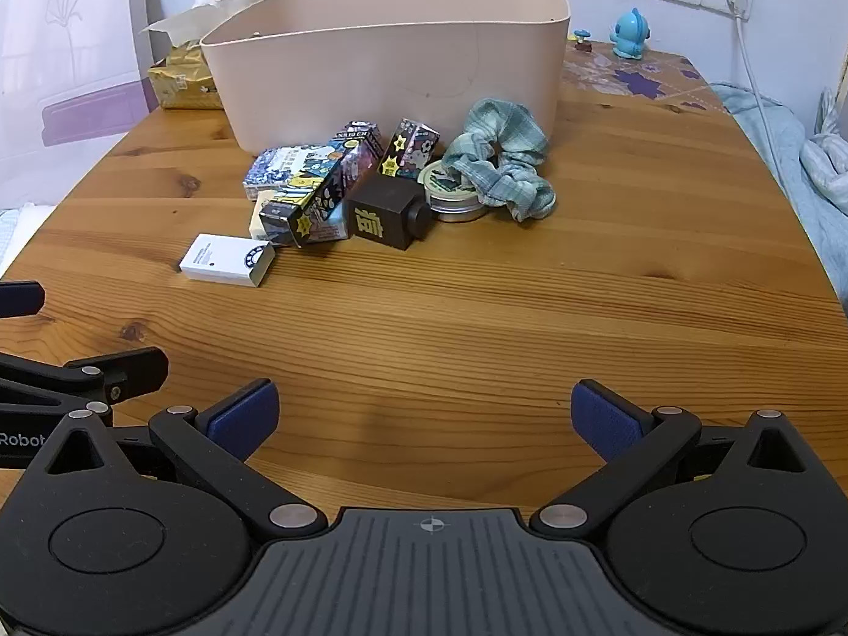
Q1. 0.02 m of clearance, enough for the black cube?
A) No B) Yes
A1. A) No

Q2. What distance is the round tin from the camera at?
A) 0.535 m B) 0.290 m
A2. B) 0.290 m

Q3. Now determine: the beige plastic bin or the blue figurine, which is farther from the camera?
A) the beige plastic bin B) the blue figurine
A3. B) the blue figurine

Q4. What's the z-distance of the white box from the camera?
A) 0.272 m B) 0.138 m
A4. A) 0.272 m

